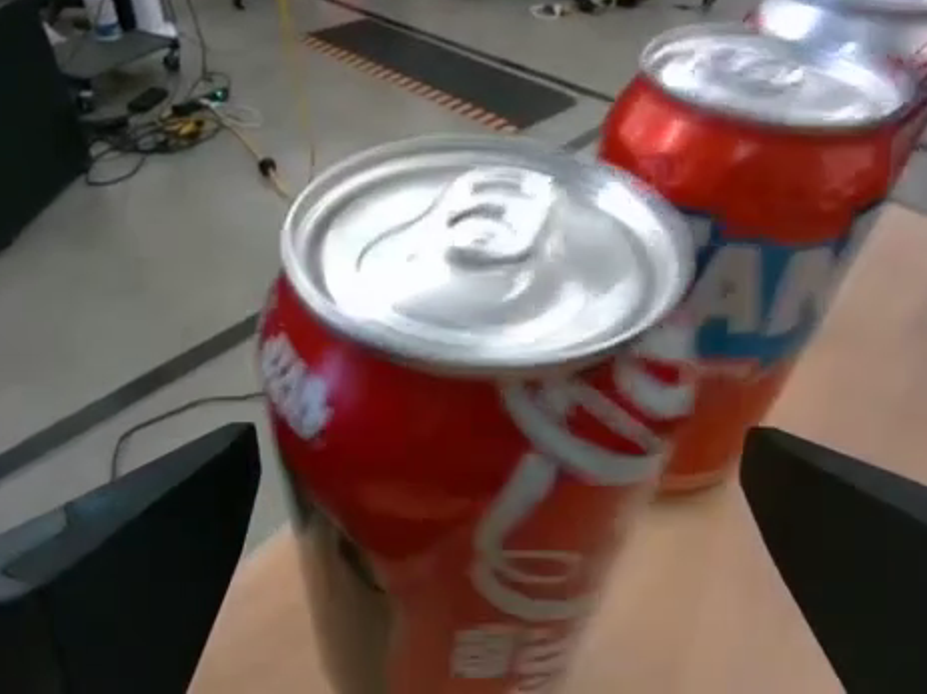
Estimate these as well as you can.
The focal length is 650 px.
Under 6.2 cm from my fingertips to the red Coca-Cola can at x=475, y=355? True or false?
True.
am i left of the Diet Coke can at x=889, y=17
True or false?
True.
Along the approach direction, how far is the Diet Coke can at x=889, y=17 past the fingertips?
Roughly 10.4 cm ahead of the tips.
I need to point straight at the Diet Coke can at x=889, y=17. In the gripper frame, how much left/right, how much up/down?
Shift 11.4 cm to the right and 8.0 cm up.
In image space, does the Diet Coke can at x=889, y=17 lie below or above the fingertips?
The Diet Coke can at x=889, y=17 appears above the fingertips in the image.
